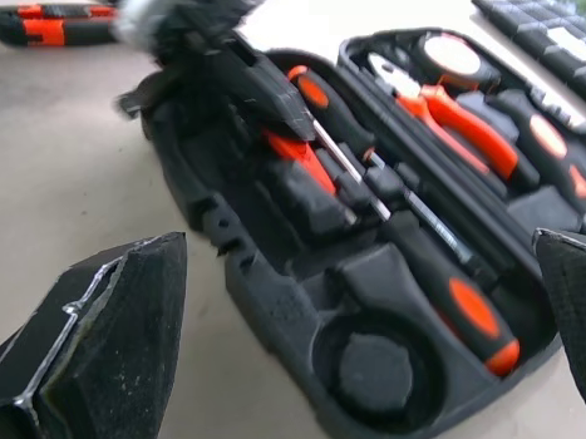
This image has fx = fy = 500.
Input: Judging by depth only, is the utility knife at (52, 24) nearer to the viewer than point (441, 344)?
[a] Yes
[b] No
Output: [b]
Input: Let me know the depth of point (382, 336).
[a] 22.4 centimetres
[b] 7.0 centimetres
[c] 12.6 centimetres
Output: [a]
Input: How much distance lies between the utility knife at (52, 24) and point (382, 336), point to point?
[a] 54.5 centimetres
[b] 13.9 centimetres
[c] 27.6 centimetres
Output: [c]
Input: Is point (98, 25) nearer the camera than point (424, 314), or is it the reverse?
[a] point (424, 314)
[b] point (98, 25)
Output: [a]
Input: I need the actual distance from point (388, 143) to point (441, 344), not the on-screen one.
[a] 27.4 centimetres
[b] 12.6 centimetres
Output: [b]
Input: If I'm looking through this camera, how far away is point (69, 315)?
[a] 1.9 centimetres
[b] 3.5 centimetres
[c] 12.3 centimetres
[d] 6.5 centimetres
Output: [d]
Input: Depth of point (275, 159) from the viewer?
[a] 54.3 centimetres
[b] 27.5 centimetres
Output: [b]
Input: How far do you reckon point (424, 314) is from point (98, 25)?
[a] 50.6 centimetres
[b] 27.2 centimetres
Output: [b]
